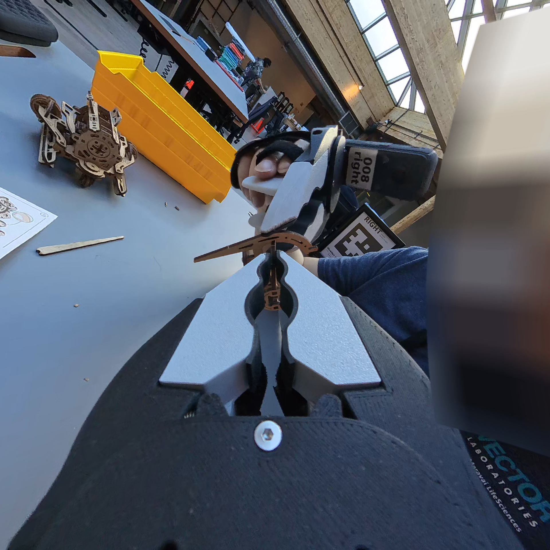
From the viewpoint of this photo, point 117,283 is two hundred seventy-three millimetres away.
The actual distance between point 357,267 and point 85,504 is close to four hundred ninety-three millimetres.
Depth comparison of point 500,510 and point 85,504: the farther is point 500,510.
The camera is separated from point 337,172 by two hundred thirty millimetres.
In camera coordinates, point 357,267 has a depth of four hundred eighty-five millimetres.
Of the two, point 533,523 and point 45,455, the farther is point 533,523.
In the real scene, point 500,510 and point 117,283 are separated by four hundred sixty-one millimetres, point to point.
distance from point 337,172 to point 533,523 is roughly three hundred sixty-six millimetres
